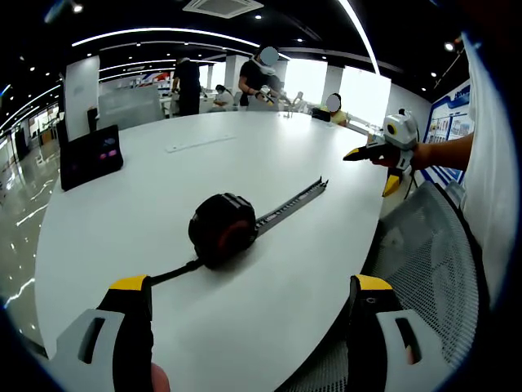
Does the case @ (222, 228) have a width larger than 40 millimeters? Format: JSON
Answer: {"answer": true}
Say the depth of the case @ (222, 228). Give it in millimetres. No need to be exact. Format: JSON
Answer: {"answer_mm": 177}
